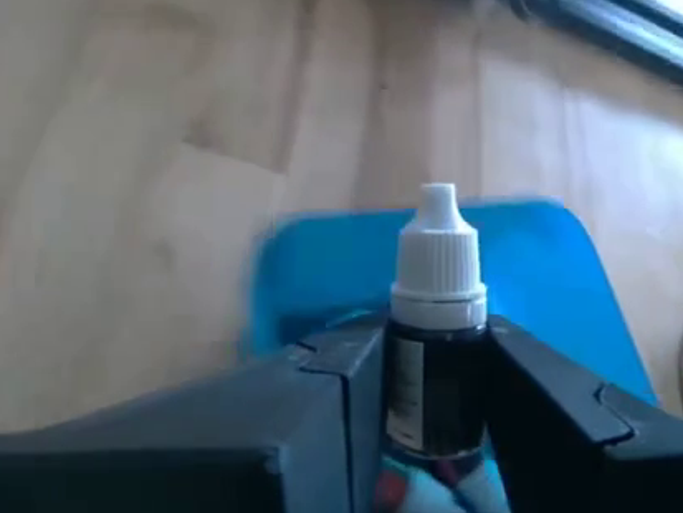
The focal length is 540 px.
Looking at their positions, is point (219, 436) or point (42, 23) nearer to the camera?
point (219, 436)

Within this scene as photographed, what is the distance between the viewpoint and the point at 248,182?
23.1 cm

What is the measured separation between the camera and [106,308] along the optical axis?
19.3 cm

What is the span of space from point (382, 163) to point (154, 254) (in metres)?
0.113

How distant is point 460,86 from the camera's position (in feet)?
0.986

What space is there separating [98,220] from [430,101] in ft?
0.576

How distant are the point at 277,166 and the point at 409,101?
0.290ft

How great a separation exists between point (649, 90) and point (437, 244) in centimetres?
36.6

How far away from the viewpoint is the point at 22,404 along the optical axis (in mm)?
174

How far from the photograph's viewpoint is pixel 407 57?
0.295 meters

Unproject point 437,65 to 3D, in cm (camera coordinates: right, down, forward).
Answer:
(5.5, -10.9, 30.1)

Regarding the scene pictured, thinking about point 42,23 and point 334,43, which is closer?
point 42,23

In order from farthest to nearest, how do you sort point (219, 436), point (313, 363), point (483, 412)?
point (483, 412) > point (313, 363) > point (219, 436)

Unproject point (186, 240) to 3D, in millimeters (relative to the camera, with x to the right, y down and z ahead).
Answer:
(-59, -6, 212)

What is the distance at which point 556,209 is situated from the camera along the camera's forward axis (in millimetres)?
192

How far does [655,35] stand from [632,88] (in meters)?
0.053

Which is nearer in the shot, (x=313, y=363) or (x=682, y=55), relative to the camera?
(x=313, y=363)

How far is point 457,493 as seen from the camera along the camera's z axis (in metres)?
0.189

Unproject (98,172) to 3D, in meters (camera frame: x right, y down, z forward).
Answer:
(-0.091, -0.032, 0.211)

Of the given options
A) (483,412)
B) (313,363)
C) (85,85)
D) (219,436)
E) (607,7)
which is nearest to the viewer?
(219,436)

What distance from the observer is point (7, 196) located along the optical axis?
0.646 feet

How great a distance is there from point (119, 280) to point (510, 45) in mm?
270

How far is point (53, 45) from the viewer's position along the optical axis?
226mm
